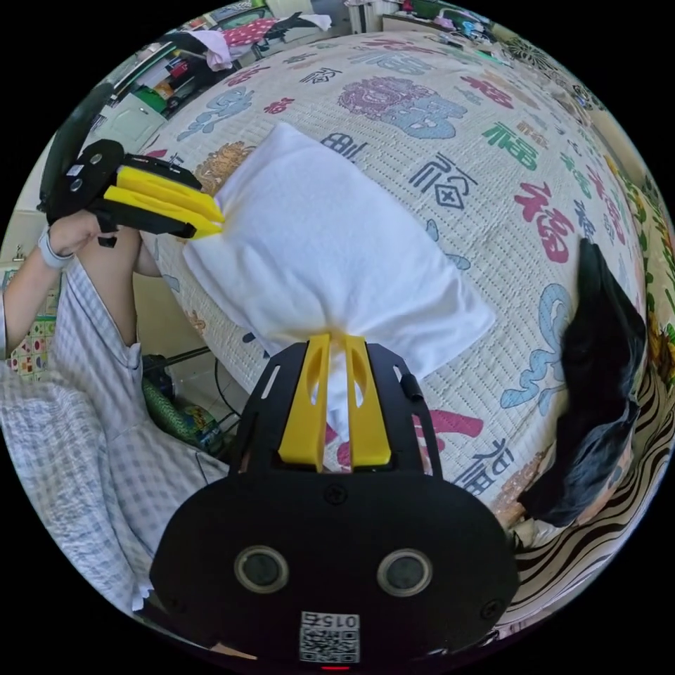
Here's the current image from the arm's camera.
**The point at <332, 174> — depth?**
14.1 cm.

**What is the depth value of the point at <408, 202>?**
15.7 cm.

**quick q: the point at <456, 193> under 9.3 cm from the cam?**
Nope.

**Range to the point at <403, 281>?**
14.7 cm.

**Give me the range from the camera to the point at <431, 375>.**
17.3 cm.

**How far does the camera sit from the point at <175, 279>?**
20.6 cm.

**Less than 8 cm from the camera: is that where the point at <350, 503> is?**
Yep.

